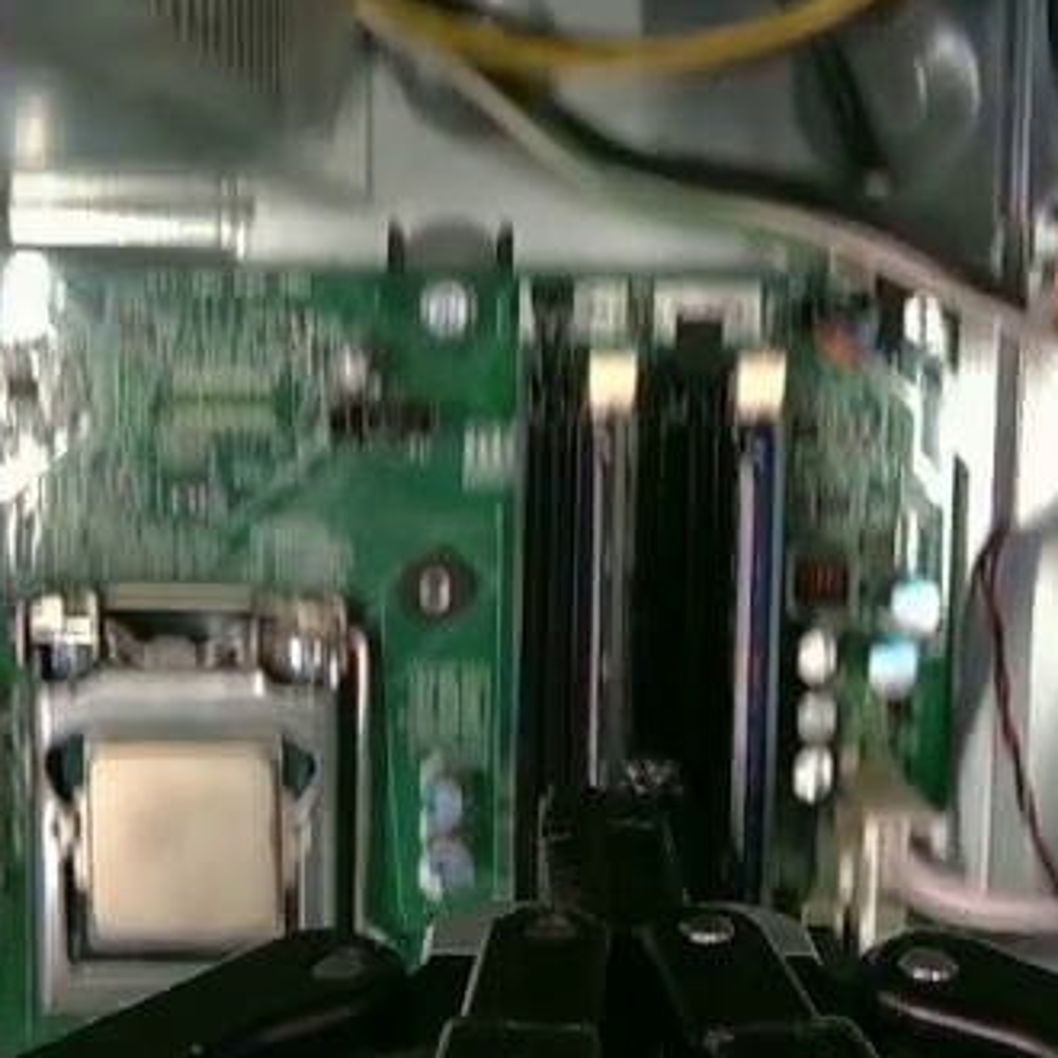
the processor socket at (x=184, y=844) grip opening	3.0 cm
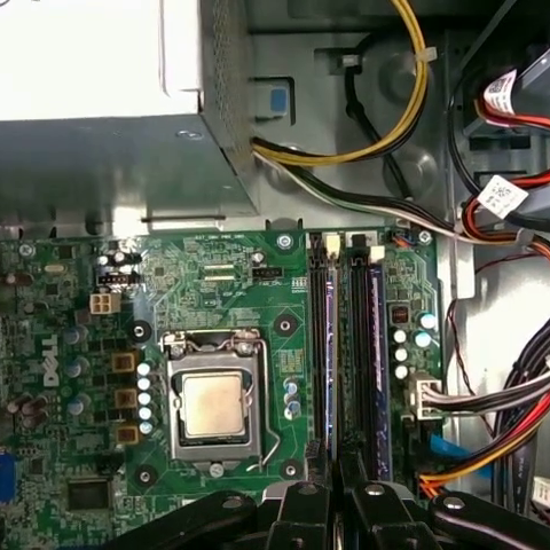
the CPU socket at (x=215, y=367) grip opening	4.8 cm
